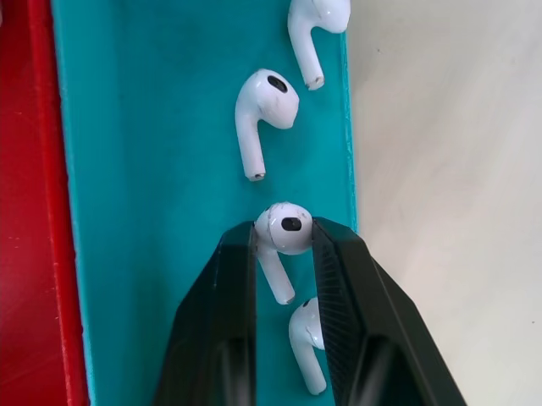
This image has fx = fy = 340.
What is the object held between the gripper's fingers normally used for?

Listening to audio

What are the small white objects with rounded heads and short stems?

Wireless earbuds

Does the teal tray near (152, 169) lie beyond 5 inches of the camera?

No

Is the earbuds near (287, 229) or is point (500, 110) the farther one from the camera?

point (500, 110)

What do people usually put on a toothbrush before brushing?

Toothpaste

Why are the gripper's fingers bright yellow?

They aren't yellow; they're black.

